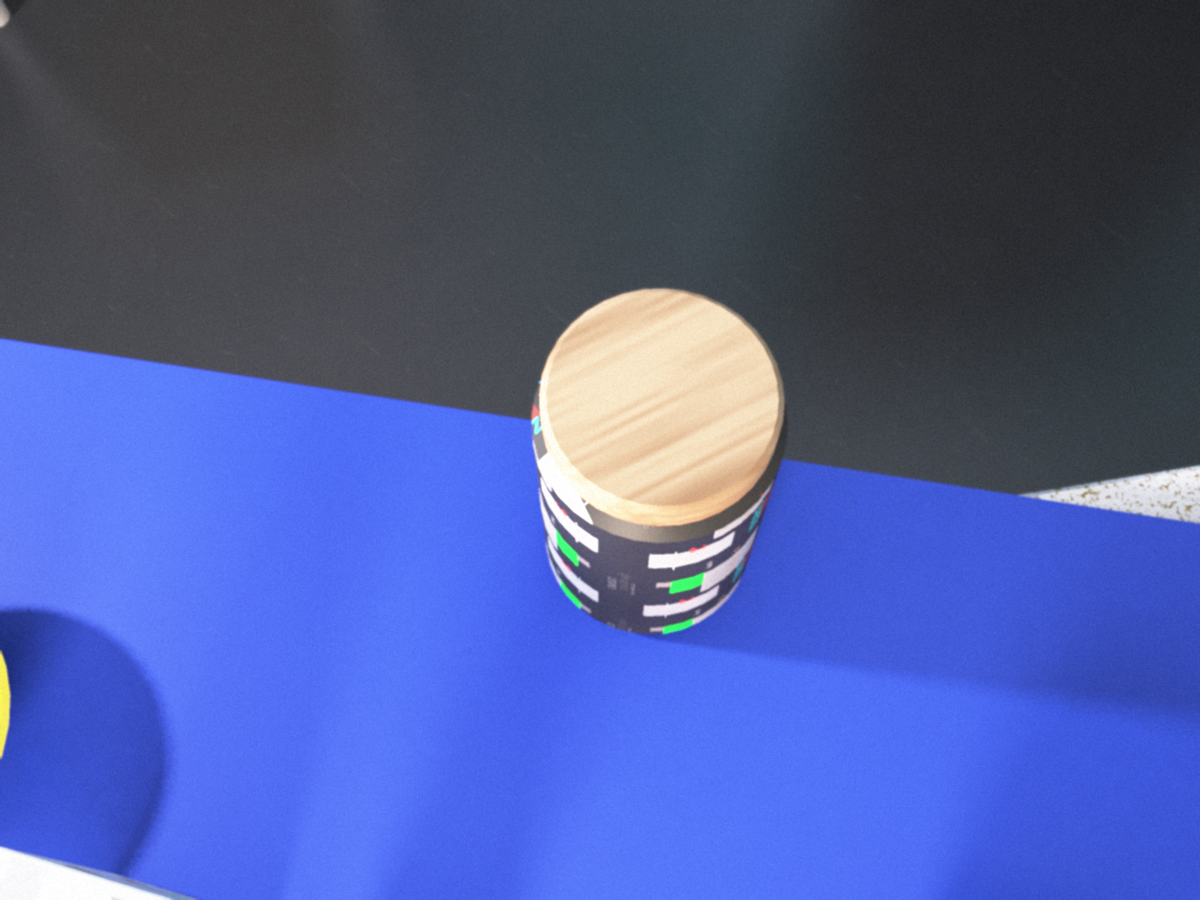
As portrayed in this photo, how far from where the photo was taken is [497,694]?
55.2 centimetres

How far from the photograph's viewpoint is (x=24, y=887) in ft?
1.38

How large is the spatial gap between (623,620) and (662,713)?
0.135ft

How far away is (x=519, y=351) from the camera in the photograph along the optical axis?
1.41 m

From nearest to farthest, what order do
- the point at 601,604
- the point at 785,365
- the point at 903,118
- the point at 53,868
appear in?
the point at 53,868, the point at 601,604, the point at 785,365, the point at 903,118

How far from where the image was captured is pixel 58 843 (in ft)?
1.75

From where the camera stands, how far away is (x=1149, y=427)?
54.40 inches

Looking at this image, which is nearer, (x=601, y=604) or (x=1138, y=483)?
(x=601, y=604)

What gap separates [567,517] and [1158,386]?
1.09 meters

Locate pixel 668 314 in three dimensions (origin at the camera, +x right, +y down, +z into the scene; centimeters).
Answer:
(2.1, -4.2, 44.6)

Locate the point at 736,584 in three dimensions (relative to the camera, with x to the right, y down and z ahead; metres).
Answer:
(0.053, 0.052, 0.554)

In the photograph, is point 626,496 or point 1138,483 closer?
point 626,496

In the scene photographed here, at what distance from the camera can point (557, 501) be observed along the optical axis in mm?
454

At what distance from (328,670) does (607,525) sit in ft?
0.55

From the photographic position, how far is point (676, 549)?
0.45 meters

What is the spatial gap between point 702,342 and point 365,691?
20.7cm

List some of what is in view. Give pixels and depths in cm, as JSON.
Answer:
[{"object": "jar", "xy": [656, 456], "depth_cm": 42.9}]

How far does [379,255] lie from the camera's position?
1449 millimetres
